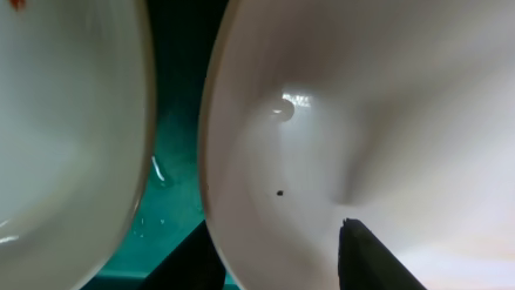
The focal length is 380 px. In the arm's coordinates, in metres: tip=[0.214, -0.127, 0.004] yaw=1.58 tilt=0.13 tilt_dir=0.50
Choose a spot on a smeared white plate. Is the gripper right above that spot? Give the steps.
Smeared white plate: pixel (29, 79)
Spot straight below the gripper: (278, 217)
Error right in the picture ≈ -0.048 m
Error up in the picture ≈ 0.044 m
Picture right, in the arm's axes = (cos(yaw), sin(yaw)) = (cos(1.58), sin(1.58)) = (-0.009, 1.000)
Picture up, in the arm's axes = (-sin(yaw), cos(yaw)) = (-1.000, -0.009)
Move = error right · picture right + error up · picture up = -0.048 · (-0.009, 1.000) + 0.044 · (-1.000, -0.009) = (-0.044, -0.048) m
Goal = tip + move = (0.214, -0.127) + (-0.044, -0.048) = (0.170, -0.175) m
Length of the move = √((-0.044)² + (-0.048)²) = 0.065 m
Lined up (within 0.02 m)? 0.065 ≥ 0.02, so no
